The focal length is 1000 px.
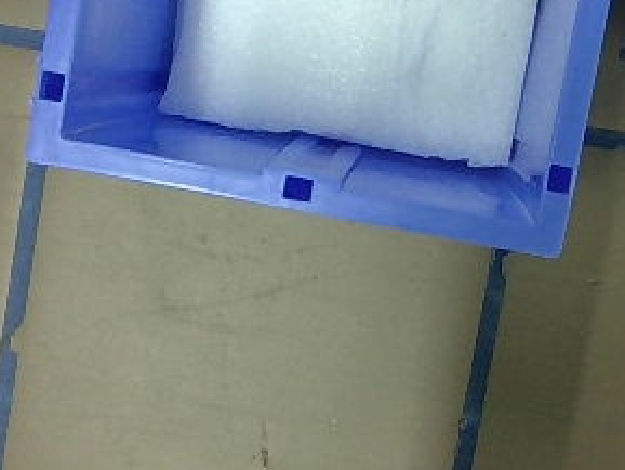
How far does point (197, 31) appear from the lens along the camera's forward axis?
0.475m

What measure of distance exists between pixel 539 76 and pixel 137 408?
0.271 metres

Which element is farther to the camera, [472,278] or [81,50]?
[472,278]

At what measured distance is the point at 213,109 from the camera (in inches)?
18.89

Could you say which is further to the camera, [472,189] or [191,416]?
[191,416]

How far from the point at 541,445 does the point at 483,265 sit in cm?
10.0

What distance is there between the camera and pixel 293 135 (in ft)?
1.593

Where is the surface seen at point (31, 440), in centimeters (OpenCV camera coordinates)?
(-14.4, 10.5, 55.1)

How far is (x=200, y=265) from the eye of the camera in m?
0.526

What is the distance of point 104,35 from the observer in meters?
0.403

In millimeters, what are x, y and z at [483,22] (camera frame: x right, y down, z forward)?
(80, -100, 461)

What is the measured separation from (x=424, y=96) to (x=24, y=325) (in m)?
0.238

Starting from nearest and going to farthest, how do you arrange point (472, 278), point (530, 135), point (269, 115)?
1. point (530, 135)
2. point (269, 115)
3. point (472, 278)

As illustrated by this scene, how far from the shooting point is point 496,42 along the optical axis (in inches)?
18.19

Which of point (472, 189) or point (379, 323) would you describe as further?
point (379, 323)

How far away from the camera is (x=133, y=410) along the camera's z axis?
543 mm

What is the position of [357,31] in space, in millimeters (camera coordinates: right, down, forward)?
(21, -96, 467)

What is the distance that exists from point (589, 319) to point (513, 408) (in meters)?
0.061

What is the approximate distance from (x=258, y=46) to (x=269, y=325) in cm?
14.6

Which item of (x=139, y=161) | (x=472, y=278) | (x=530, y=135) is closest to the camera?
(x=139, y=161)

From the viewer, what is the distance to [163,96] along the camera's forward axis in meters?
0.483

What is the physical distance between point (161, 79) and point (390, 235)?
13.8 cm

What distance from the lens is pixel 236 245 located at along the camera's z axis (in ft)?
1.715
